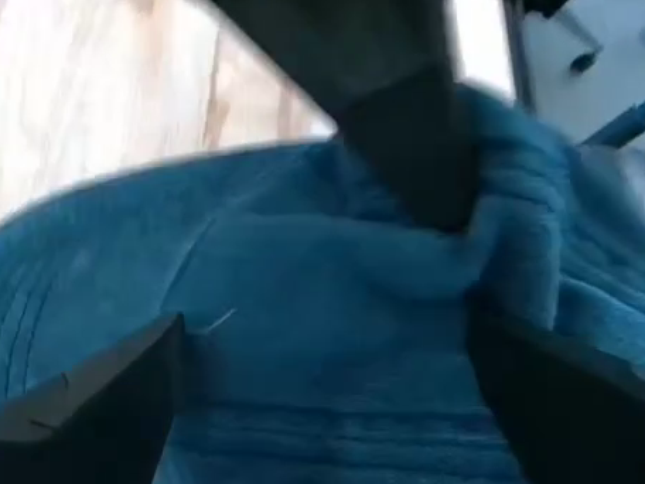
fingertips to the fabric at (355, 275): 15 mm
